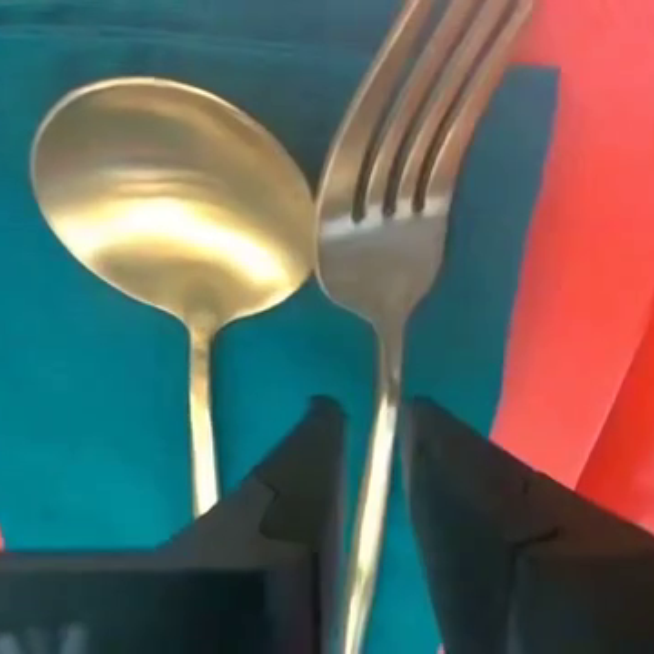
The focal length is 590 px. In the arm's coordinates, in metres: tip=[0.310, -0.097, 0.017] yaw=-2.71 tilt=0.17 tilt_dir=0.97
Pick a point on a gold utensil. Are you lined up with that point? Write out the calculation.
Gold utensil: pixel (415, 111)
Where the gripper would land: (391, 380)
Offset right in the image ≈ 0.001 m
Offset up in the image ≈ 0.053 m
Image right, in the arm's axes = (cos(yaw), sin(yaw)) = (cos(-2.71), sin(-2.71)) = (-0.908, -0.418)
Image up, in the arm's axes = (-sin(yaw), cos(yaw)) = (0.418, -0.908)
Move = offset right × image right + offset up × image up = 0.001 × (-0.908, -0.418) + 0.053 × (0.418, -0.908) = (0.021, -0.049) m
New position = tip + move = (0.310, -0.097) + (0.021, -0.049) = (0.331, -0.146) m
Distance to move = √(0.021² + (-0.049)²) = 0.053 m
Lined up (within 0.02 m)? 0.053 ≥ 0.02, so no
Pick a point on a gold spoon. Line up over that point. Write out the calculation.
Gold spoon: pixel (173, 193)
Where the gripper would land: (391, 380)
Offset right in the image ≈ -0.043 m
Offset up in the image ≈ 0.038 m
Image right, in the arm's axes = (cos(yaw), sin(yaw)) = (cos(-2.71), sin(-2.71)) = (-0.908, -0.418)
Image up, in the arm's axes = (-sin(yaw), cos(yaw)) = (0.418, -0.908)
Move = offset right × image right + offset up × image up = -0.043 × (-0.908, -0.418) + 0.038 × (0.418, -0.908) = (0.055, -0.017) m
New position = tip + move = (0.310, -0.097) + (0.055, -0.017) = (0.365, -0.114) m
Distance to move = √(0.055² + (-0.017)²) = 0.058 m
Lined up already (within 0.02 m)? 0.058 ≥ 0.02, so no
